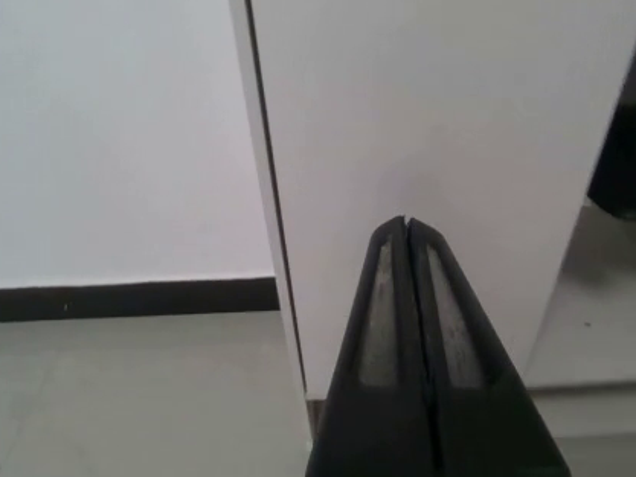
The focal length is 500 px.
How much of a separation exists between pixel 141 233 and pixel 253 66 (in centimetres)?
52.1

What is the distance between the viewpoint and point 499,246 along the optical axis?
0.42m

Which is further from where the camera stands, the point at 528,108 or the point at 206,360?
the point at 206,360

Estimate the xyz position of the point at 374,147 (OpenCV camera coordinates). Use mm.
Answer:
(41, -65, 359)

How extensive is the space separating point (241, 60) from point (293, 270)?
0.18 metres

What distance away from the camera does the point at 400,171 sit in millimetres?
372

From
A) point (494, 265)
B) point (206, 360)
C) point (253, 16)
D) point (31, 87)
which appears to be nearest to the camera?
point (253, 16)

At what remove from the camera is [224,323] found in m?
0.85

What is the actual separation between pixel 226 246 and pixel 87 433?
0.33 m

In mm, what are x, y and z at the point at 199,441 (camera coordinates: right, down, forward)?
(-164, 281, 702)

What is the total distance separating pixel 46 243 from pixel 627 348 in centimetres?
83.2

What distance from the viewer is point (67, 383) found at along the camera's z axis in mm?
789

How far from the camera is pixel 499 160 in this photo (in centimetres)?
36.9

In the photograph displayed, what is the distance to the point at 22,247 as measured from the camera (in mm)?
797

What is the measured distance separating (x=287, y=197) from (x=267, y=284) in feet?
1.50

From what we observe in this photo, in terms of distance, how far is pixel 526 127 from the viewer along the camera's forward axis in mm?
352

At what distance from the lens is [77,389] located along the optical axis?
779 mm

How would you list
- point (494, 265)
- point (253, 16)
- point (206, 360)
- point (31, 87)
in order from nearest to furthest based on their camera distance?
point (253, 16) < point (494, 265) < point (31, 87) < point (206, 360)

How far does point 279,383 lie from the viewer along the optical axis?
0.76 meters

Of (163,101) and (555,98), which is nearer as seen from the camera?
(555,98)

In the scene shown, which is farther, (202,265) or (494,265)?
(202,265)

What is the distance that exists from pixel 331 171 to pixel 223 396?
1.626ft

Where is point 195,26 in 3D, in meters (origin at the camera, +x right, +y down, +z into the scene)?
(-0.136, -0.239, 0.589)
